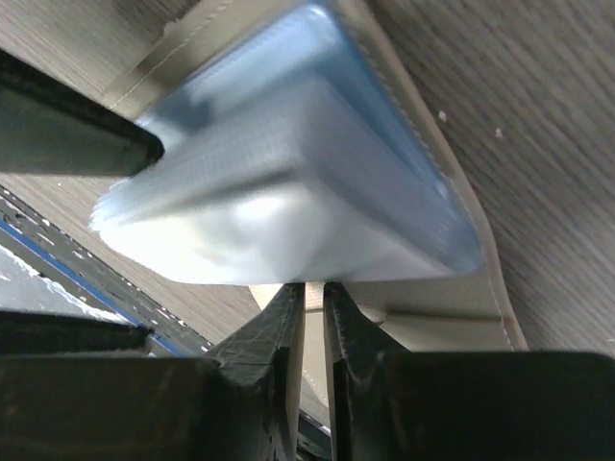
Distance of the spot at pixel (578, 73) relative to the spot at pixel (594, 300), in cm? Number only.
6.1
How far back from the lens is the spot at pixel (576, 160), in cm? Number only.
8.0
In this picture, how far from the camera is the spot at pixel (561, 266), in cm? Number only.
9.9
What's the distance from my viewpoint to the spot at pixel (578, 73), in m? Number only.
0.070
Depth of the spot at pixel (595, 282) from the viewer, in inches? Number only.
3.8
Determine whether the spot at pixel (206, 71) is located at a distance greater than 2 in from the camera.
Yes
